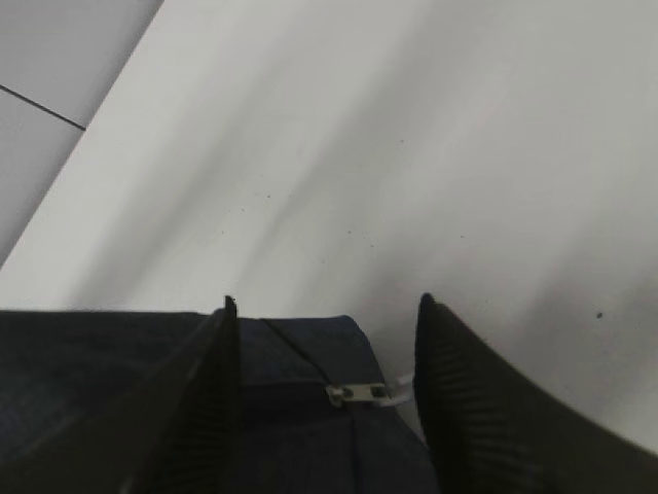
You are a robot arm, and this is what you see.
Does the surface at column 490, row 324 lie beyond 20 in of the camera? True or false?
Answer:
false
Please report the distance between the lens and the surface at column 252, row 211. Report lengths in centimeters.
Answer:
37.7 cm from the camera.
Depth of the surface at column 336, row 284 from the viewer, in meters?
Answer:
Roughly 0.296 m.
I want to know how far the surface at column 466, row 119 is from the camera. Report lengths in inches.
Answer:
About 11.0 in from the camera.
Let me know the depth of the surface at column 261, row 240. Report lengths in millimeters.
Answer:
That's 357 mm.
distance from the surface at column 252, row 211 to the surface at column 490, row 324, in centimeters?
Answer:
About 20.6 cm, straight-line.
